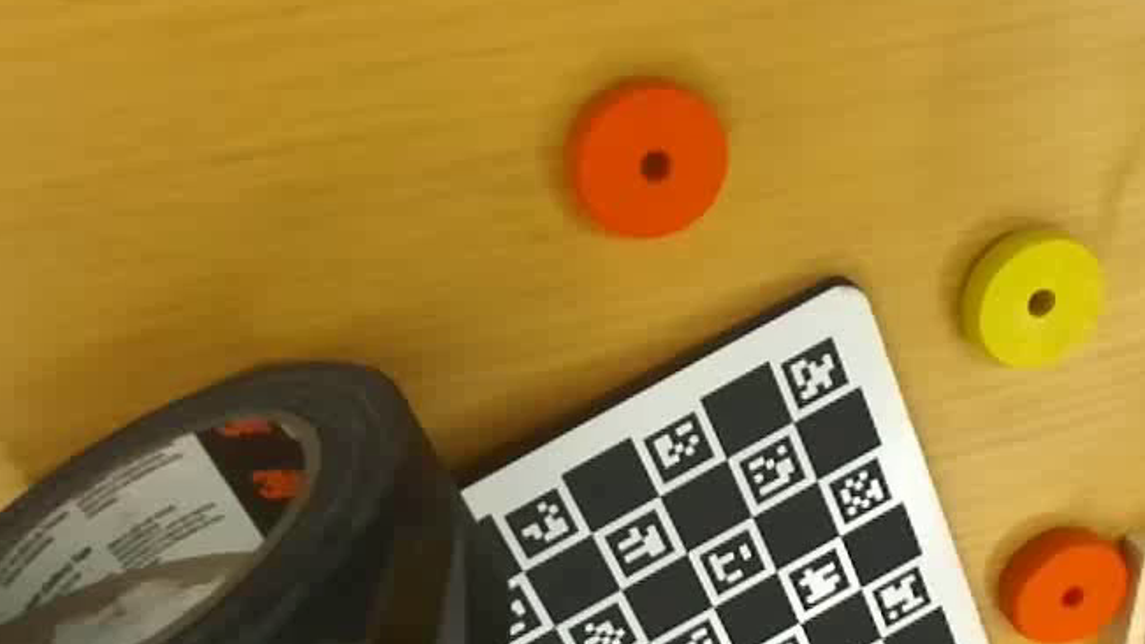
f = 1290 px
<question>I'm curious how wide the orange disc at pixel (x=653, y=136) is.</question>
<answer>Somewhere near 0.04 m.</answer>
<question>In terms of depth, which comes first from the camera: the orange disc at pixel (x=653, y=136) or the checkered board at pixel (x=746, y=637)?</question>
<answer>the orange disc</answer>
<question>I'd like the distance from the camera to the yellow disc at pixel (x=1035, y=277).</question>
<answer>Close to 0.33 m.</answer>
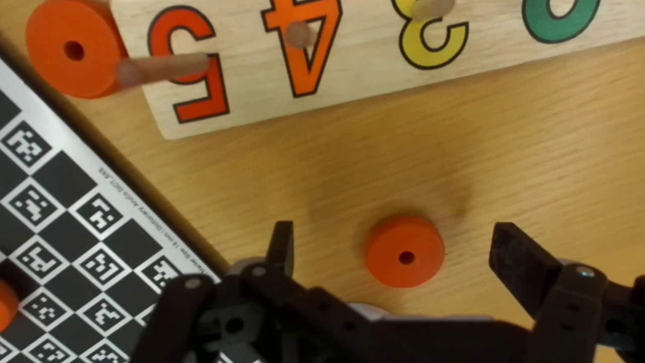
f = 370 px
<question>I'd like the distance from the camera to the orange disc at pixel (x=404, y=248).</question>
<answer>Close to 0.17 m.</answer>
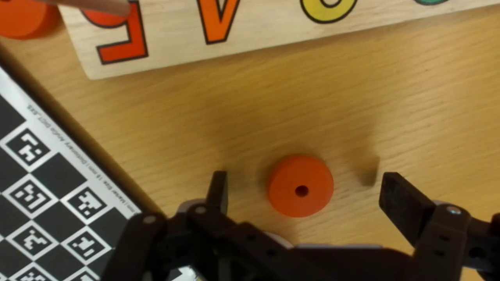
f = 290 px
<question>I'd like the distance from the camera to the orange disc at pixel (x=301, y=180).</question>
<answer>Close to 0.16 m.</answer>
